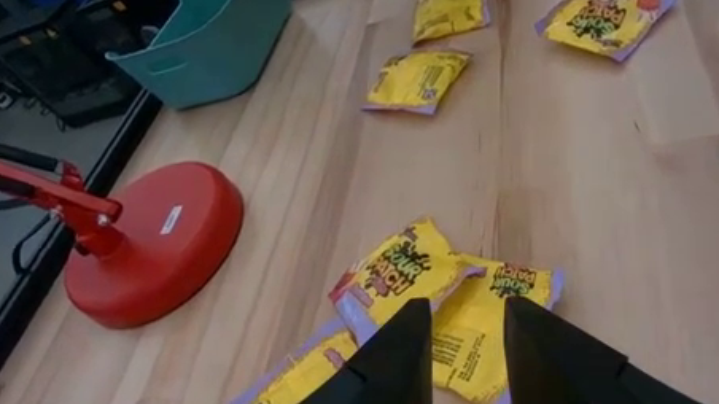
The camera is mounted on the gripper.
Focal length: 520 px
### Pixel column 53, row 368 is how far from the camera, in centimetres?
39.5 cm

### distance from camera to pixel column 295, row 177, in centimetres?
42.1 cm

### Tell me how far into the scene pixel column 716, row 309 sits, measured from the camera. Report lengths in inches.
8.6 in

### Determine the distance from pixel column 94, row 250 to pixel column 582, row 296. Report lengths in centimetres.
34.3 cm

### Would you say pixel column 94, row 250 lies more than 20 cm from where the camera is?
yes

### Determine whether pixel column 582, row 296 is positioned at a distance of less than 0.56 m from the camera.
yes

